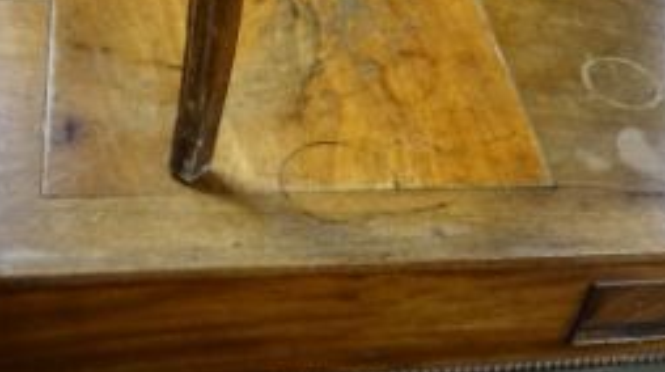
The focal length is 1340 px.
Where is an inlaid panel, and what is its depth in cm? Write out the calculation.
Pixel: (302, 61)
Edge pixels: (56, 40), (511, 82)
Apparent span = sqrt((511 - 56)**2 + (82 - 40)**2) = 457 px
Actual span ~ 36.3 cm
Distance = focal length * actual span / apparent span = 1340 * 36.3 / 457 = 106.4 cm
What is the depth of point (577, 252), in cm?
98.1
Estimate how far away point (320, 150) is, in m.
1.007
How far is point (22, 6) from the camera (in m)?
1.042
